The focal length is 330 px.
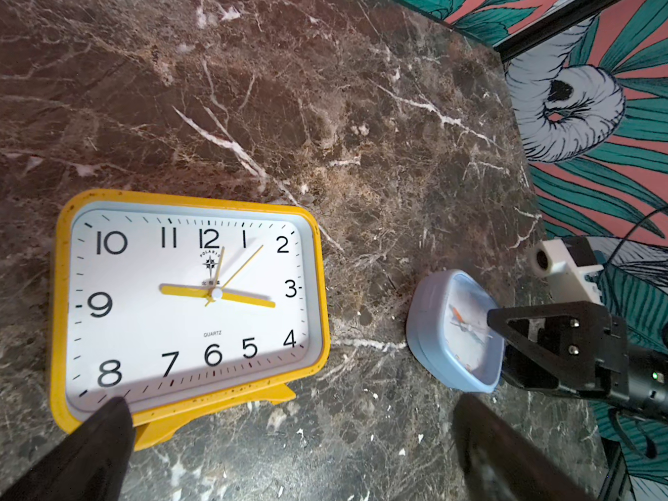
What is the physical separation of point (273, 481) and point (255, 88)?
26.4 centimetres

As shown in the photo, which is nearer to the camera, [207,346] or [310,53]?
[207,346]

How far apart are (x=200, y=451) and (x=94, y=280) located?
0.371ft

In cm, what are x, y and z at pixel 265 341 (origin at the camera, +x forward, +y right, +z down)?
(19.9, -4.2, 5.0)

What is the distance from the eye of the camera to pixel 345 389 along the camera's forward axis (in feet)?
0.905

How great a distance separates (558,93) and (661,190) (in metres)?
0.224

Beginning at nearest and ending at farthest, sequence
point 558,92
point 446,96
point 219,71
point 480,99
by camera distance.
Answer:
point 219,71
point 446,96
point 480,99
point 558,92

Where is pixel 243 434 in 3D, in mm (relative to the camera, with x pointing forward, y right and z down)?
(212, -59, 108)

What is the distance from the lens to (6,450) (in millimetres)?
134

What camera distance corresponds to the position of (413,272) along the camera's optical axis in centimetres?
36.3

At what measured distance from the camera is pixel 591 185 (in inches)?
26.56

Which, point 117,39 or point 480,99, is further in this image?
point 480,99

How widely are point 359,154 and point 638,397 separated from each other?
29.4 centimetres

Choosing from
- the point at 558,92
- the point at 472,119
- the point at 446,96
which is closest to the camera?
the point at 446,96

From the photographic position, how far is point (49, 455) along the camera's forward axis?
0.067 m

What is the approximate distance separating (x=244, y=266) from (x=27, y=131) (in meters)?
0.133

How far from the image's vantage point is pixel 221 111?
230 mm

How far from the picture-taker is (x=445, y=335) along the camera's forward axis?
0.301 m

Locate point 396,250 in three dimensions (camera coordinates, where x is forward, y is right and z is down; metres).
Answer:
(0.349, 0.060, -0.002)

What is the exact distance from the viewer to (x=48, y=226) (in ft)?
0.498

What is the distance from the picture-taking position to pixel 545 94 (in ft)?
2.270

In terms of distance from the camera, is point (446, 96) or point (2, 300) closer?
point (2, 300)

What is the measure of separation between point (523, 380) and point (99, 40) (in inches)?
17.14
